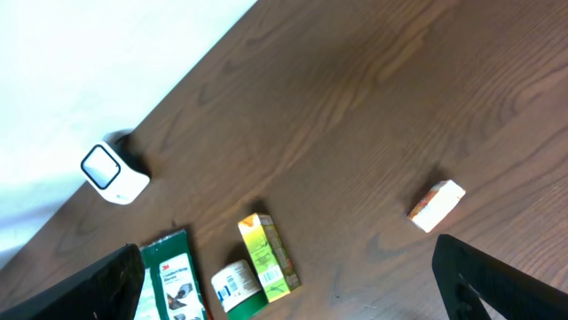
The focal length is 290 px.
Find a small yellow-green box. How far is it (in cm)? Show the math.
Position in the image: (279, 279)
Opposite edges: (250, 216), (285, 295)
Span in the image = sqrt((285 - 250)^2 + (295 - 216)^2) = 86 px
Real span ≈ 13.0 cm
Distance = focal length * real span / span in the image = 290 * 13.0 / 86 = 43.8 cm
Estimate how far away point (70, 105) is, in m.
0.569
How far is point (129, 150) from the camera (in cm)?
69.3
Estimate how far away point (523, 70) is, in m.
0.417
